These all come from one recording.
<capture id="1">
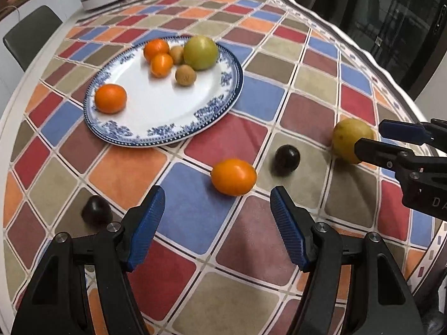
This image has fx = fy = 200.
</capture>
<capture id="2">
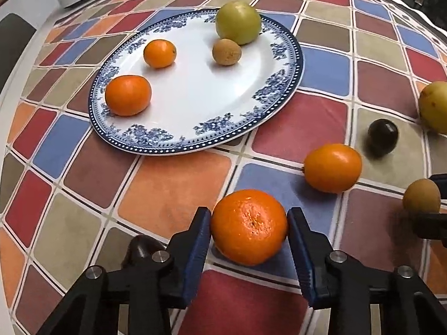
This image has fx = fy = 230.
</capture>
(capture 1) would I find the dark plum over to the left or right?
left

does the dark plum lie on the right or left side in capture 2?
right

